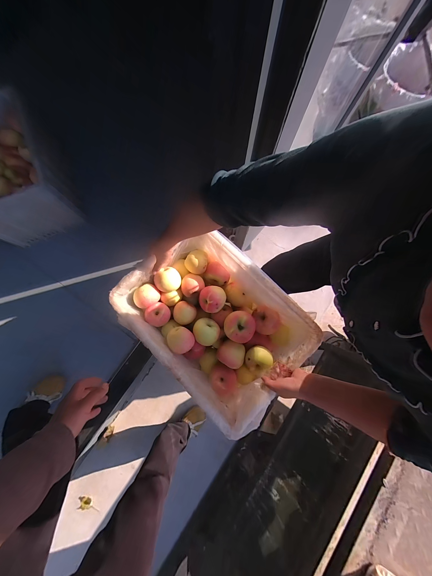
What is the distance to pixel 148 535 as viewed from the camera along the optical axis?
470mm

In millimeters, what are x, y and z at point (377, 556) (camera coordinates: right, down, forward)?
(441, 734, 562)

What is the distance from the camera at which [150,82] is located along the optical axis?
534 millimetres

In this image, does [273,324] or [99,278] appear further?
[99,278]

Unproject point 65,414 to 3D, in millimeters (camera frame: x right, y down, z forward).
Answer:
(-212, 178, 289)

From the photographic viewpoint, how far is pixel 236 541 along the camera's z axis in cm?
74.9

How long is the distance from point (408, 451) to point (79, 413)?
516 millimetres

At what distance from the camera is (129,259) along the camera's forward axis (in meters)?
1.140

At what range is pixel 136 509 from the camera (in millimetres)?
508

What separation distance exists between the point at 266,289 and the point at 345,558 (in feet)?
2.528

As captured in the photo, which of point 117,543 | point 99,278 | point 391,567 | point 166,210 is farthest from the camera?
point 166,210

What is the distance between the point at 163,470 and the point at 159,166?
1.081 m

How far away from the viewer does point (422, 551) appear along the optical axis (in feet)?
1.857

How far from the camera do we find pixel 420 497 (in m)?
0.587

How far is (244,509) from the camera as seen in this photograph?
78.2 cm

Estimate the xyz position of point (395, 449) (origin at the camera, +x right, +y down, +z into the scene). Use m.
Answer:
(0.303, 0.273, 0.346)

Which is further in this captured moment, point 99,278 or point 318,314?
point 318,314

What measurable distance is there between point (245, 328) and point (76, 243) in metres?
0.949

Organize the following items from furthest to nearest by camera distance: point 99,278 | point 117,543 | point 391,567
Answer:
point 99,278 → point 391,567 → point 117,543

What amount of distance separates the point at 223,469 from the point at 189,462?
161mm

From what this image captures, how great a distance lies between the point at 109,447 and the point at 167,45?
54.69 inches

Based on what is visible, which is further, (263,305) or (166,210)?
(166,210)

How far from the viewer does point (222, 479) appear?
914mm
